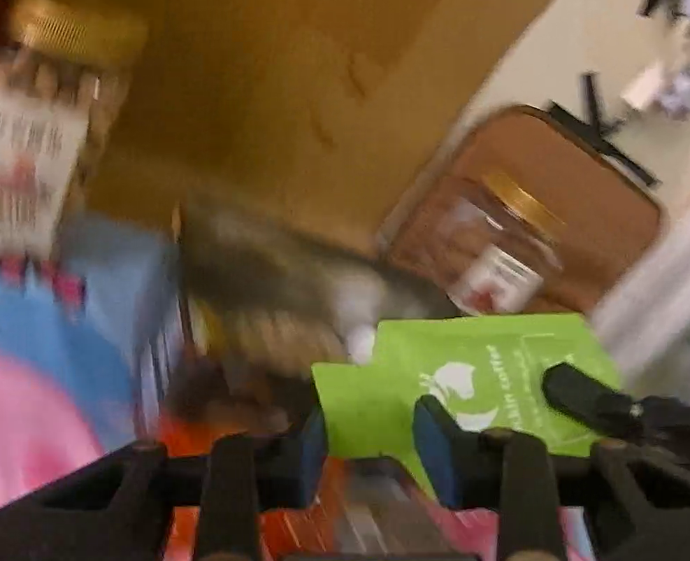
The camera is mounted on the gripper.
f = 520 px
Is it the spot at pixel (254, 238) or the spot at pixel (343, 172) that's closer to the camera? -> the spot at pixel (254, 238)
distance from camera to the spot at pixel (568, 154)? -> 50.2 cm
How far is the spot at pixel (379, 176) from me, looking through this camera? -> 48.9 cm
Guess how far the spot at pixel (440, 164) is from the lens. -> 49.2 cm
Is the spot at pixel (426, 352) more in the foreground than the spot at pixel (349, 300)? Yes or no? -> yes
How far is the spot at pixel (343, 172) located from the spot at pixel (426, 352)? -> 33.8 cm
